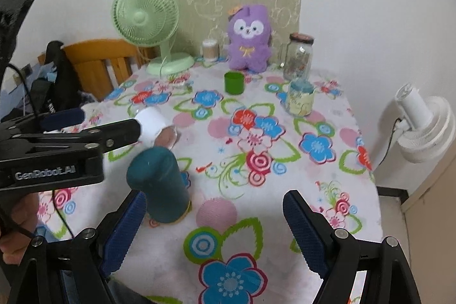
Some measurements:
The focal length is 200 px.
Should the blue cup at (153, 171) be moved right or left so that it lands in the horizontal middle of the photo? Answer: right
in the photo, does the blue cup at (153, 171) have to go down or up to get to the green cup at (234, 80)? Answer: up
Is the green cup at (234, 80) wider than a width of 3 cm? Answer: yes
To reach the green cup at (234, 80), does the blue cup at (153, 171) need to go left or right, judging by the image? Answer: right
